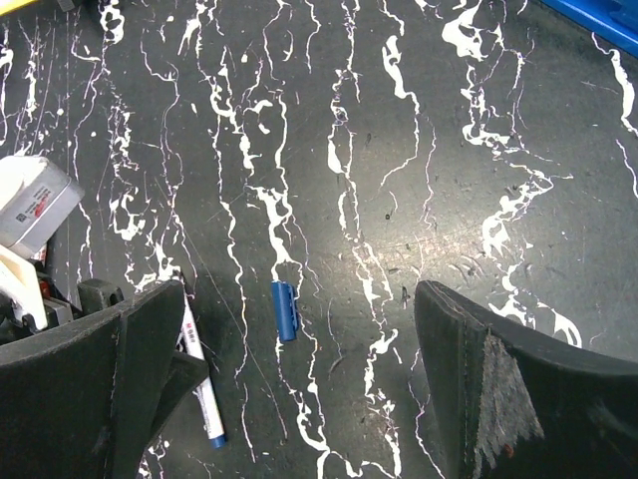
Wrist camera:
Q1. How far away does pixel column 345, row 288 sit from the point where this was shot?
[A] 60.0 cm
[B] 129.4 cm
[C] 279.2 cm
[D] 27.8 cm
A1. D

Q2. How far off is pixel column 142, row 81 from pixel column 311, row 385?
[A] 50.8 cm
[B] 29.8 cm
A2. B

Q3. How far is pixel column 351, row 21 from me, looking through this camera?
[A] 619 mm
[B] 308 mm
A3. B

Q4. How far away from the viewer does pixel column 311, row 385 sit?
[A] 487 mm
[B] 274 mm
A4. B

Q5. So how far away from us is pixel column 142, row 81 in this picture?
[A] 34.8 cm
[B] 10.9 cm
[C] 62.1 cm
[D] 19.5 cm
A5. A

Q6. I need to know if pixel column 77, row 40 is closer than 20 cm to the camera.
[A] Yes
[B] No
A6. B

